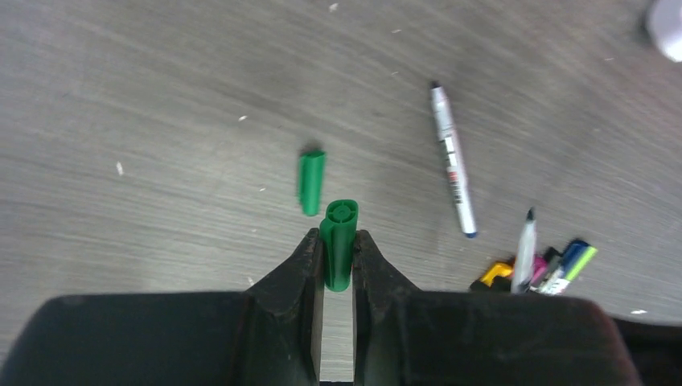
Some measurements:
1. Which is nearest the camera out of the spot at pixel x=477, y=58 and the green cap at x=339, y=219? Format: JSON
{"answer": "green cap at x=339, y=219"}
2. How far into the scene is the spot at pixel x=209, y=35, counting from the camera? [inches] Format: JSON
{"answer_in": 6.4}
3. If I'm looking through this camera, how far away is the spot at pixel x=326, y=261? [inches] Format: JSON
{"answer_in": 5.2}
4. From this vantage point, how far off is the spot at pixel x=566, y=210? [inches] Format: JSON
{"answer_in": 11.9}
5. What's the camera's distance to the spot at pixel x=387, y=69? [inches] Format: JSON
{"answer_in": 7.7}
